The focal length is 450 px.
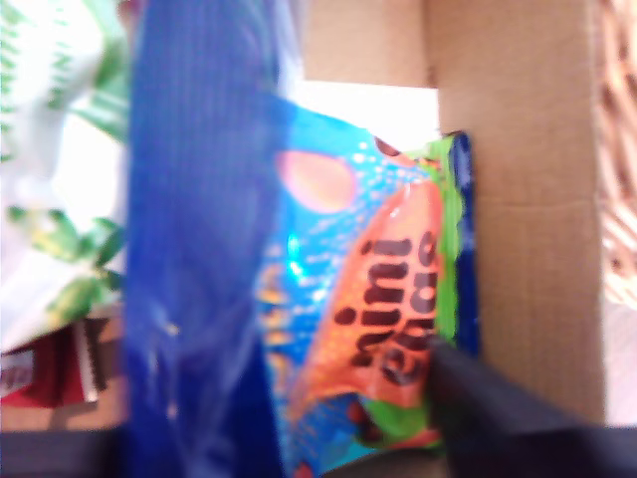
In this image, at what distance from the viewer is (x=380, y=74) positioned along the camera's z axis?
0.152 m

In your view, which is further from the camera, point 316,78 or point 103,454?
point 316,78

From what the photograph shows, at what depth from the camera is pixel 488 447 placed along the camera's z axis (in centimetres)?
8.8

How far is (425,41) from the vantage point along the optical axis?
158mm

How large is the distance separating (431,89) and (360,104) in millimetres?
29

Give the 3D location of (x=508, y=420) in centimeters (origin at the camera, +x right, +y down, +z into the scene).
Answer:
(3.3, 3.2, 8.1)

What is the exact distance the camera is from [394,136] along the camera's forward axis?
153mm

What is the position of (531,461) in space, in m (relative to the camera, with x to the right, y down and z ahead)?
(0.033, 0.035, 0.072)

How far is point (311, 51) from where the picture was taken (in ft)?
0.468

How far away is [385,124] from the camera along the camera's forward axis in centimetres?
15.2

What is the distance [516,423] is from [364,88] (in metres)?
0.111

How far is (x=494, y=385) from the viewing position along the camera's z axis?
94 millimetres

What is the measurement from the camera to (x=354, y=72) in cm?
14.8

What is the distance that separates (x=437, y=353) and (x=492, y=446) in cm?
2.9

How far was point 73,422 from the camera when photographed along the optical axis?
121 mm

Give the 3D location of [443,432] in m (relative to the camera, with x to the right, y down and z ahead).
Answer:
(0.029, 0.046, 0.111)

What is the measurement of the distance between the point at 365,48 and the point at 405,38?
16 mm

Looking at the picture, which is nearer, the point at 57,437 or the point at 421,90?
the point at 57,437

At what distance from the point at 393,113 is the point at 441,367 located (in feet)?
0.285

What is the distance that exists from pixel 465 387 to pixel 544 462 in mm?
27
